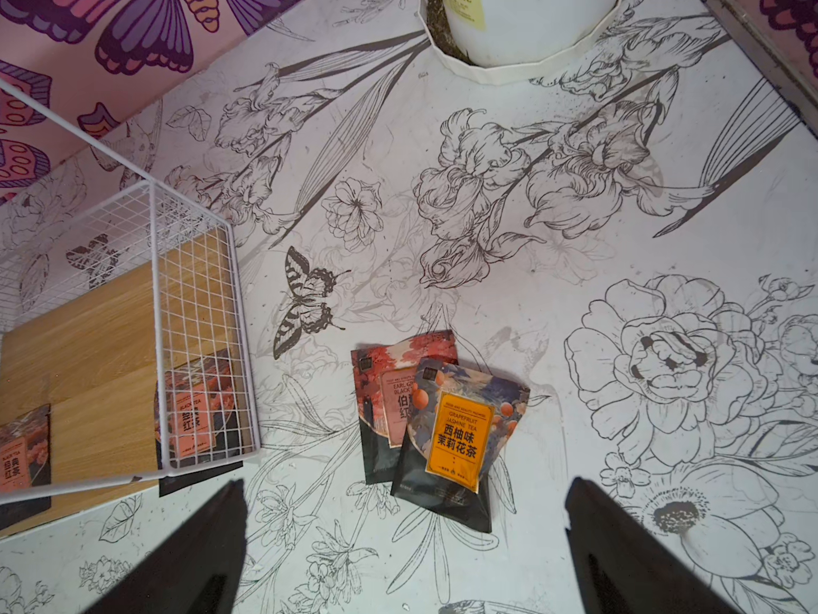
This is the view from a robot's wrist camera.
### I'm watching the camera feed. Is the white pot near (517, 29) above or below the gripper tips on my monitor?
above

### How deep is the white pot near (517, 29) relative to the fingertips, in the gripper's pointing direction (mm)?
about 239 millimeters

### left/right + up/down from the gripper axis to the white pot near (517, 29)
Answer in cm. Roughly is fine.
7 centimeters right, 14 centimeters up

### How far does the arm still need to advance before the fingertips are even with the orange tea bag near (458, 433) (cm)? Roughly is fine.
about 11 centimeters

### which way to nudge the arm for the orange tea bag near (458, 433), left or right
right

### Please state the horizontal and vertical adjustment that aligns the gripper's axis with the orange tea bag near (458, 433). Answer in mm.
32 millimeters right, 87 millimeters down

